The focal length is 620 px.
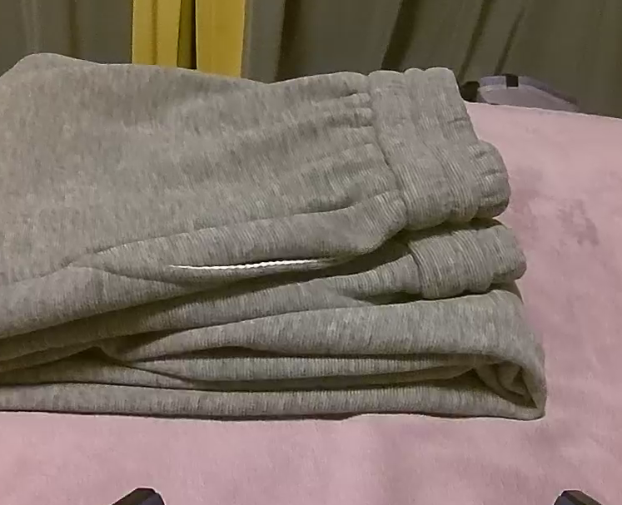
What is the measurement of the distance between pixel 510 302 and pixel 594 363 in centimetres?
6.0

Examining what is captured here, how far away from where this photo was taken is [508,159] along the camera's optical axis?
451 mm

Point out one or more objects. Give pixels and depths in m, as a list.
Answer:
- pants (199, 235): 0.253 m

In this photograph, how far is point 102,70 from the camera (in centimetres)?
39.4

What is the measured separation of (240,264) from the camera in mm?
252

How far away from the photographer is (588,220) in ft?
1.262

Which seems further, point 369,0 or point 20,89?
point 369,0

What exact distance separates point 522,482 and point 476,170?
0.144 metres

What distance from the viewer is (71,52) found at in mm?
1282

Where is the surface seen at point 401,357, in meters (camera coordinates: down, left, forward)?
(0.044, -0.038, 0.259)

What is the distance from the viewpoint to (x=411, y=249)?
285 millimetres

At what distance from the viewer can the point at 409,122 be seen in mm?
336

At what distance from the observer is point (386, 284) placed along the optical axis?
0.909 feet

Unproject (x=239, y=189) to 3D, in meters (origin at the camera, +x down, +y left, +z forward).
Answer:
(-0.031, 0.035, 0.302)

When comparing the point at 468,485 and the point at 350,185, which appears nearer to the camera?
the point at 468,485

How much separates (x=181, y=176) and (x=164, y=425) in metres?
0.147

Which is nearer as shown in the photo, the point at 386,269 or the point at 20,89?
the point at 386,269

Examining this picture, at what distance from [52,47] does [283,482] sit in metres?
1.313
